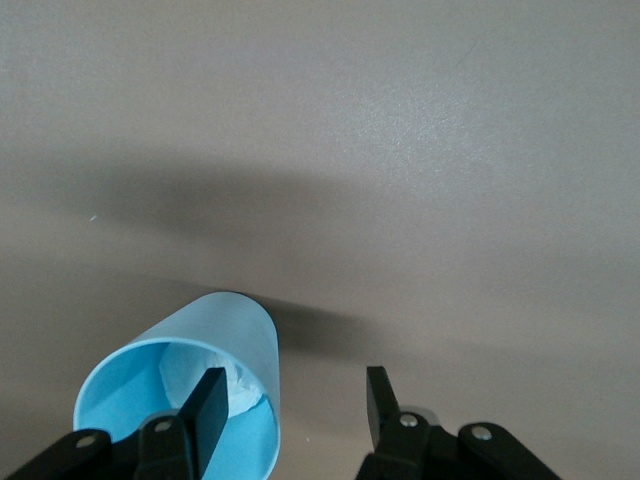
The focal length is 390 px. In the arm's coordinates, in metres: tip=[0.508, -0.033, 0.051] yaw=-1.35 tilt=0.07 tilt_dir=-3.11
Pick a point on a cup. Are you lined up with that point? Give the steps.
Cup: pixel (248, 337)
Going straight down, the gripper lands at: (303, 328)
Gap right in the image ≈ -0.022 m
Gap up in the image ≈ 0.018 m, ignoring height (the point only appears below the landing spot because of the viewpoint)
Image right, in the arm's axes = (cos(yaw), sin(yaw)) = (cos(-1.35), sin(-1.35)) = (0.219, -0.976)
Image up, in the arm's axes = (-sin(yaw), cos(yaw)) = (0.976, 0.219)
Move = gap right × image right + gap up × image up = -0.022 × (0.219, -0.976) + 0.018 × (0.976, 0.219) = (0.013, 0.025) m
Target = tip + move = (0.508, -0.033) + (0.013, 0.025) = (0.521, -0.008) m
Length of the move = √(0.013² + 0.025²) = 0.028 m
Lined up (within 0.02 m)? 0.028 ≥ 0.02, so no
